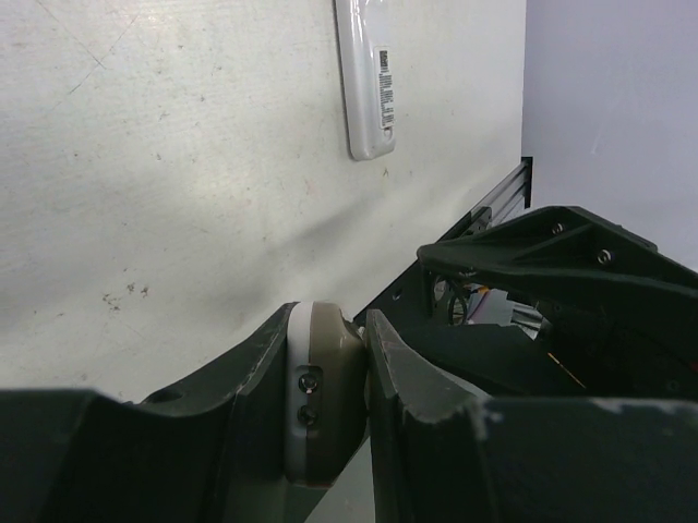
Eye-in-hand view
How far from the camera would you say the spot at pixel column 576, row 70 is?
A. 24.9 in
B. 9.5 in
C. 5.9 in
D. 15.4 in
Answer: A
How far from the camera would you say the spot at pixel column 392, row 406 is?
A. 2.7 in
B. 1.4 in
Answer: A
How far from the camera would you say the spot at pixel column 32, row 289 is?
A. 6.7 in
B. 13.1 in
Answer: A
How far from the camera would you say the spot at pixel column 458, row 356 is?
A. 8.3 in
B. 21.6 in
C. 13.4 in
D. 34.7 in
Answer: A
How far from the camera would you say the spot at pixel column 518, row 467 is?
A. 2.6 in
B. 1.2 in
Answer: B
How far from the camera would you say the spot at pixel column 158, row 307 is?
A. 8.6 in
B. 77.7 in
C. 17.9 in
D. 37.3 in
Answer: A
